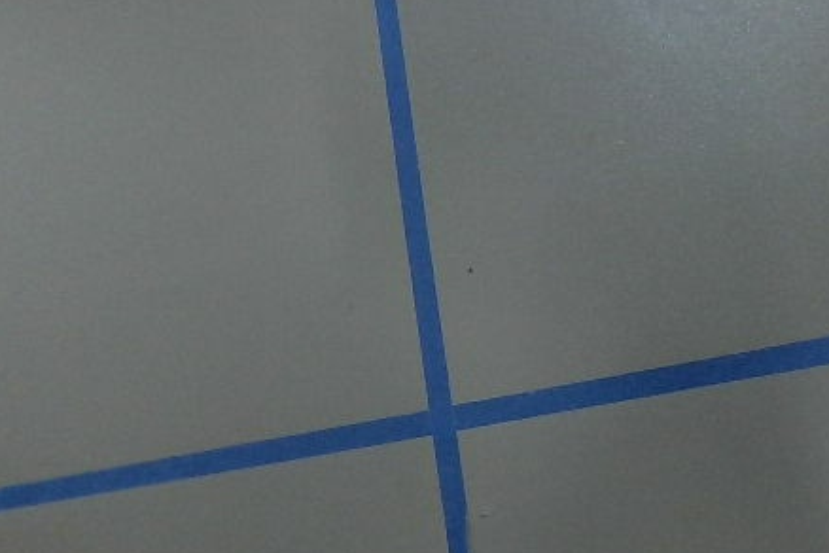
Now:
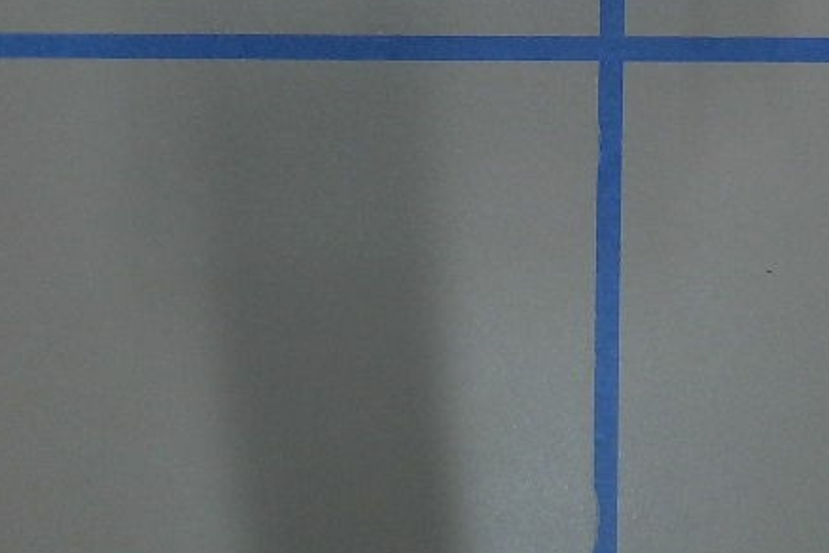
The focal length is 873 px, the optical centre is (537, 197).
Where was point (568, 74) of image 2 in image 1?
out of view
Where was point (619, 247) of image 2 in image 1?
out of view
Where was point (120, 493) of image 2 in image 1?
out of view
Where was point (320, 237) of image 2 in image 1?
out of view
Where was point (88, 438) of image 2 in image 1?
out of view
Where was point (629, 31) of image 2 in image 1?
out of view
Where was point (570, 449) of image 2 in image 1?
out of view
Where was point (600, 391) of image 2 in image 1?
out of view
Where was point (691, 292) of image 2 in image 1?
out of view
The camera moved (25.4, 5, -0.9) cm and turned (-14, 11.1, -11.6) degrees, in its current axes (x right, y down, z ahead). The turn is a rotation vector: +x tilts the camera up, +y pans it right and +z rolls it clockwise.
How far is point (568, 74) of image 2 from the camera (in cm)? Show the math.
Same point in image 1: out of view, so can't triangulate
Depth ≈ 35.5 cm
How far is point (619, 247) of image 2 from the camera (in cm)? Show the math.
Same point in image 1: out of view, so can't triangulate
Depth ≈ 35.8 cm
